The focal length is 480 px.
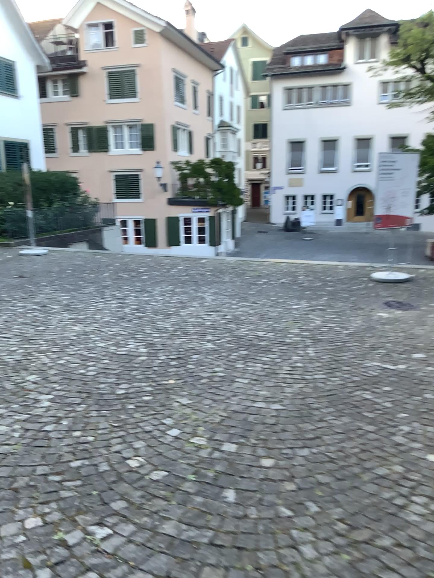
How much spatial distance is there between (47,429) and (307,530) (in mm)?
1599

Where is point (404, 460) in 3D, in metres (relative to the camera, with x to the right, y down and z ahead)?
(0.98, 0.92, 2.48)

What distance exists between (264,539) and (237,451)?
0.71m

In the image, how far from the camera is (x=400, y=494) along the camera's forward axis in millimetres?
2176

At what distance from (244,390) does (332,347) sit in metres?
1.45

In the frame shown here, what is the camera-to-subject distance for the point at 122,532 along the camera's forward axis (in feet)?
6.19

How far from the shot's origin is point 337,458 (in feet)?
8.17

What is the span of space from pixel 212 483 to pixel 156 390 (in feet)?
4.05

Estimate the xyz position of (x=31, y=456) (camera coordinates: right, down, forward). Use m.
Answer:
(-0.95, 0.90, 2.47)

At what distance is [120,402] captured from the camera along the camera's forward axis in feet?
10.5

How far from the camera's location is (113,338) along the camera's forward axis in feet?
15.6

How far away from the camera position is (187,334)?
494cm

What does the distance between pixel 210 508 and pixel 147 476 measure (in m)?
0.39

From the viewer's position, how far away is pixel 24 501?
82.2 inches

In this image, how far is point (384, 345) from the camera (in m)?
4.66

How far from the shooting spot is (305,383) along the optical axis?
141 inches

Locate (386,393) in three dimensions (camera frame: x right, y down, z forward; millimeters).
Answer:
(1226, 794, 3445)
